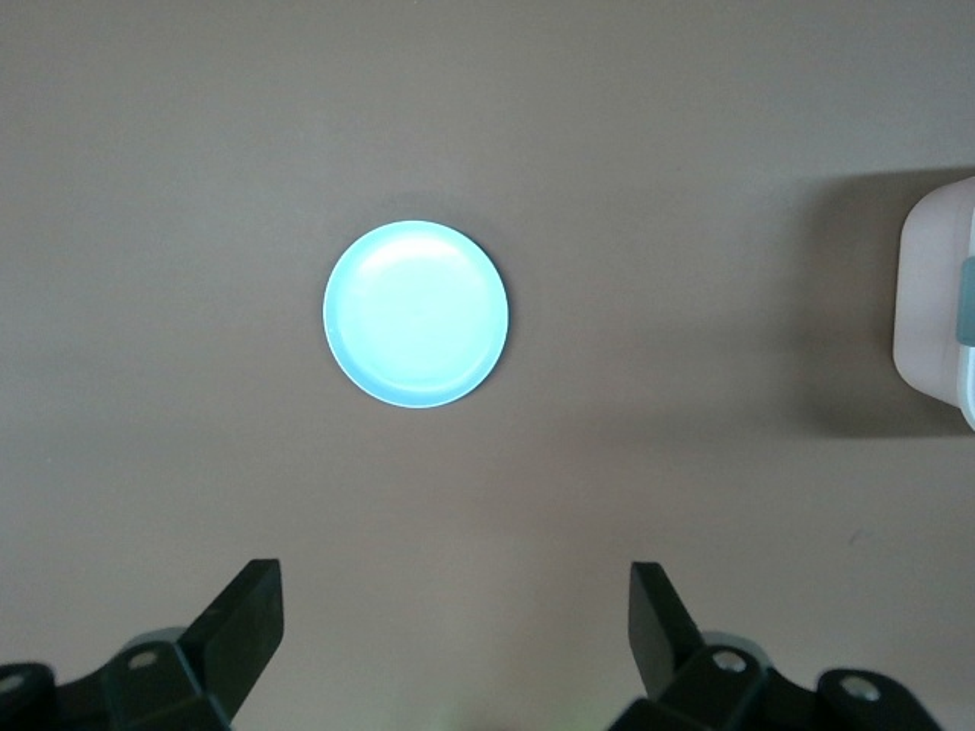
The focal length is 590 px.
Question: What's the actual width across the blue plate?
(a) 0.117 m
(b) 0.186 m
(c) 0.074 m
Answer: b

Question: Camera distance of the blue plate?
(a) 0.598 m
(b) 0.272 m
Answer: a

